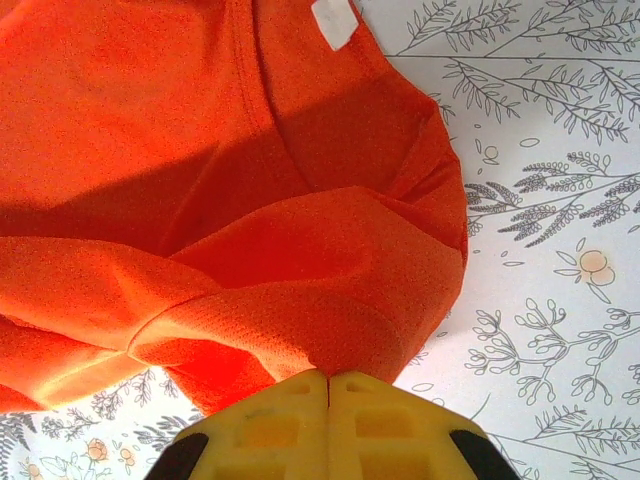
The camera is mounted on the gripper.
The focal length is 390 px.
Length of the straight line joining the small white tag at (333, 22) and the surface at (41, 53)? Use a full sentence. -> The direct distance between the small white tag at (333, 22) and the surface at (41, 53) works out to 19.1 centimeters.
Length of the straight line joining the t-shirt at (201, 149) and the surface at (291, 183)? Use a full sentence. -> The direct distance between the t-shirt at (201, 149) and the surface at (291, 183) works out to 5.7 centimeters.
Length of the straight line joining the surface at (495, 18) and the surface at (128, 58)? Use a full sentence. -> The direct distance between the surface at (495, 18) and the surface at (128, 58) works out to 19.8 centimeters.
Length of the straight line joining the surface at (313, 44) and the surface at (252, 77)? Use a full sentence. -> The direct distance between the surface at (313, 44) and the surface at (252, 77) works out to 3.5 centimeters.
is the small white tag at (333, 22) closer than 40 centimeters to the camera
Yes or no? -> Yes
Less than 30 centimeters from the camera: is that where the surface at (495, 18) is? Yes or no? -> Yes
Work out how much farther the surface at (128, 58) lies from the camera than the surface at (546, 300) does. Use a full sentence. -> The surface at (128, 58) is more remote from the camera than the surface at (546, 300) by 4.2 centimeters.
